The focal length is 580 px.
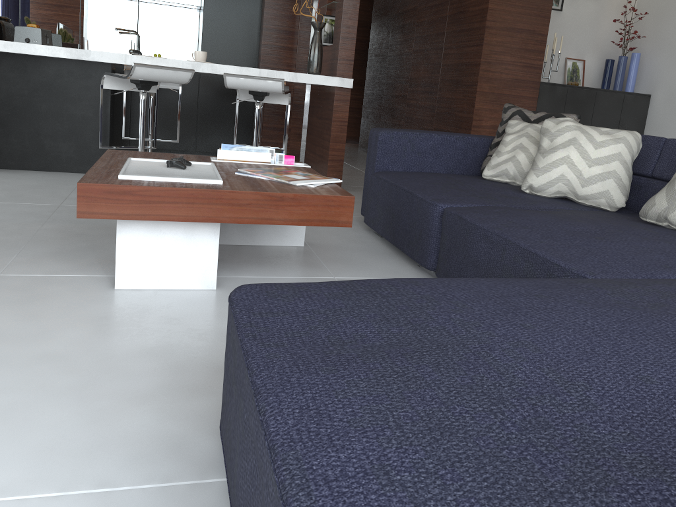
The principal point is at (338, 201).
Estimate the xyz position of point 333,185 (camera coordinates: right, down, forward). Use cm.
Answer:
(-2, -5, 199)

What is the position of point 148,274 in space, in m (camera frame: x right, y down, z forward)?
(-0.58, 0.23, 1.79)

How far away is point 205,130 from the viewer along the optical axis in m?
5.16

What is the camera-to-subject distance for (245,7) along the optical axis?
5.04 metres

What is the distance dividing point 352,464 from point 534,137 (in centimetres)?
236

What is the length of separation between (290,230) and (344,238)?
0.34 metres

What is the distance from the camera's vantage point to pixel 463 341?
2.74ft

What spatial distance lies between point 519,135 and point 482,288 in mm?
1785

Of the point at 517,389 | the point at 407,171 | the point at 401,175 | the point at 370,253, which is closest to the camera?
the point at 517,389

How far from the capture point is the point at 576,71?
206 inches

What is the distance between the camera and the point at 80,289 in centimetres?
175

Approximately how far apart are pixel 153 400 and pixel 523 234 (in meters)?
1.10

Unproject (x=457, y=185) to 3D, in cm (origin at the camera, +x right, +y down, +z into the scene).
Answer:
(51, -7, 248)

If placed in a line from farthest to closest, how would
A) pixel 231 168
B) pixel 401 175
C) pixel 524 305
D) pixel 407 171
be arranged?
pixel 407 171, pixel 401 175, pixel 231 168, pixel 524 305

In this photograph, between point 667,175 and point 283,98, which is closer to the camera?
point 667,175

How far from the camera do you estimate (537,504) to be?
1.68ft

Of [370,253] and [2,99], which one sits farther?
[2,99]

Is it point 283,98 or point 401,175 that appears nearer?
point 401,175

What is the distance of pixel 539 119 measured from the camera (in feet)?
9.44

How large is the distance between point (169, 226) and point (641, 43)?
493 cm

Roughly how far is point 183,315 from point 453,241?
0.93 metres

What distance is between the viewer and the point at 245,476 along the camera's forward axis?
74 cm

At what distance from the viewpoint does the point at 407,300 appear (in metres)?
1.01
